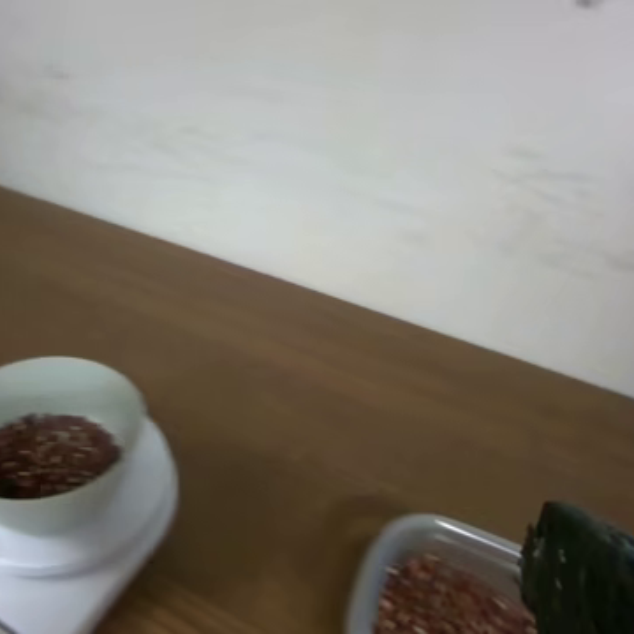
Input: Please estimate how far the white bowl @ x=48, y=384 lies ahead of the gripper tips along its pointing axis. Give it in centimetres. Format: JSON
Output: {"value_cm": 26.7}
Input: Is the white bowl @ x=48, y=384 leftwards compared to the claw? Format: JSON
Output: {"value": true}
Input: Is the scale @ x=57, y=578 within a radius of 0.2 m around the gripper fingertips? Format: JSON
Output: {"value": false}
